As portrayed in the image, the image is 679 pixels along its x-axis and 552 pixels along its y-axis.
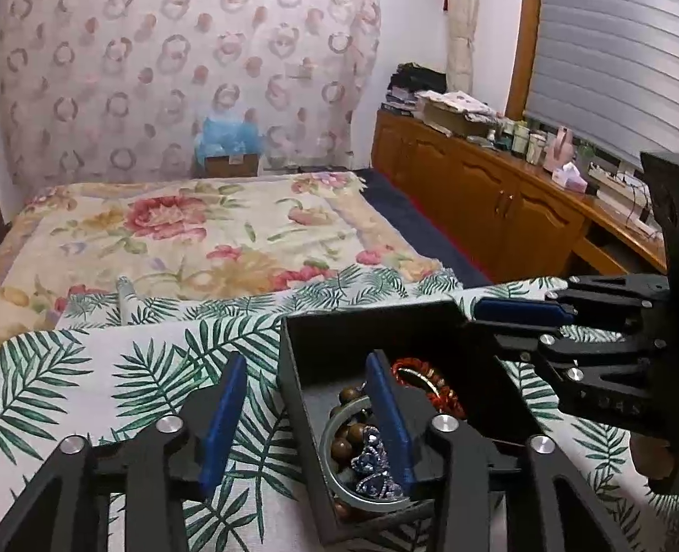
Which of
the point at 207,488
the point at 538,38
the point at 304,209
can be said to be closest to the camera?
the point at 207,488

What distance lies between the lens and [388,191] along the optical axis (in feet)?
4.378

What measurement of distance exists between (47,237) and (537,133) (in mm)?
2144

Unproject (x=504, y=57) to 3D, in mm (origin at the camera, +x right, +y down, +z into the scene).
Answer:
(1010, -1274, 1526)

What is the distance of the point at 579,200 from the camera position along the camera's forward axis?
1.071 metres

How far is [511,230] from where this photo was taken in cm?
134.1

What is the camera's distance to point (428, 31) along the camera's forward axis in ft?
5.937

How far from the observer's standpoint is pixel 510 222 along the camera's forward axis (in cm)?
134.2

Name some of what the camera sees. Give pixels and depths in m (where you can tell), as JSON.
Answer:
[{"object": "brown bead bracelet", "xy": [346, 443]}, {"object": "black jewelry box", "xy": [363, 335], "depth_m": 0.222}, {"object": "wooden cabinet", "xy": [495, 206], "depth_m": 1.403}, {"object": "red bracelet", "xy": [429, 385]}, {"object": "floral bed", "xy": [209, 231], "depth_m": 0.914}]

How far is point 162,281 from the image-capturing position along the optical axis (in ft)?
2.248

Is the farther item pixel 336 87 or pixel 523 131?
pixel 336 87

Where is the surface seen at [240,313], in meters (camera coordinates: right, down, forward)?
(-0.194, 0.075, 0.644)

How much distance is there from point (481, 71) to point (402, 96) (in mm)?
549

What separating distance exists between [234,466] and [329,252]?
0.761 m

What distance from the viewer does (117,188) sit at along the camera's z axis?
1.027m

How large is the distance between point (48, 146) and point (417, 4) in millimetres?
2448

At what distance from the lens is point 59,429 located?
0.148 metres

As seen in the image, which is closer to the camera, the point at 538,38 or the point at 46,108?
the point at 46,108
